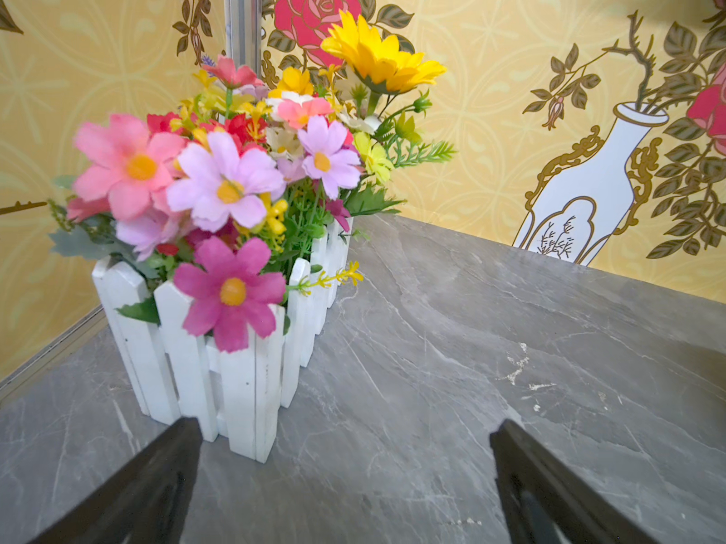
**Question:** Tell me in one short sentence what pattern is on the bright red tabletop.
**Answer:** The tabletop is gray, not red, with a marble-like veined pattern.

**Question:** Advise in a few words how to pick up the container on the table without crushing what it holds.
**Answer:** Grip the container's sides, low down

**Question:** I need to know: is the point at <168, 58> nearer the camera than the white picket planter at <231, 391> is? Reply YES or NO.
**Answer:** NO

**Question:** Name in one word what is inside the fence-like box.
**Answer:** Flowers

